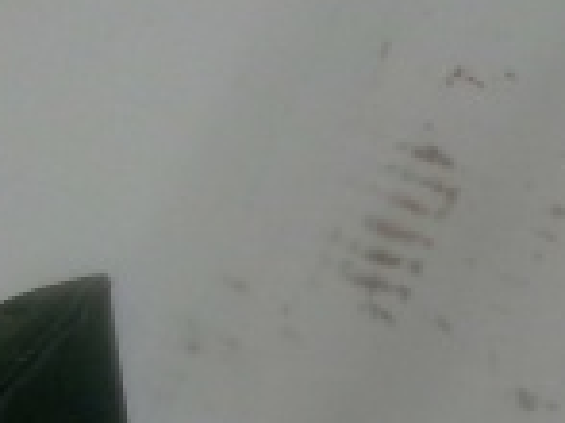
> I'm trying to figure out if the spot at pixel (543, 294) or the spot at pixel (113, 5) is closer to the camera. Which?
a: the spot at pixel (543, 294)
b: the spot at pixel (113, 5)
a
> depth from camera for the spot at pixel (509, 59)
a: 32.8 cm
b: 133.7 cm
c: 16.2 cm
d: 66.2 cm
a
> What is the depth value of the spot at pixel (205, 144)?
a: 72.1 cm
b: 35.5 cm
b
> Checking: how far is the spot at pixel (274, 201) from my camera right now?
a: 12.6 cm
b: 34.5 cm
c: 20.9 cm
b
